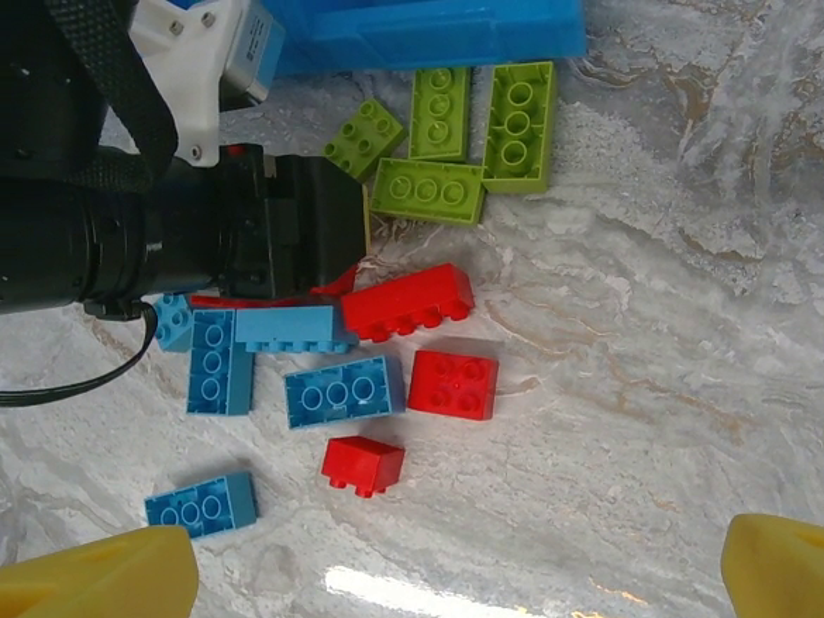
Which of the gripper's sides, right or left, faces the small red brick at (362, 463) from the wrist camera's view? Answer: left
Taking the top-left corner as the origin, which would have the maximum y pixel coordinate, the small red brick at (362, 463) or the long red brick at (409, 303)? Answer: the small red brick
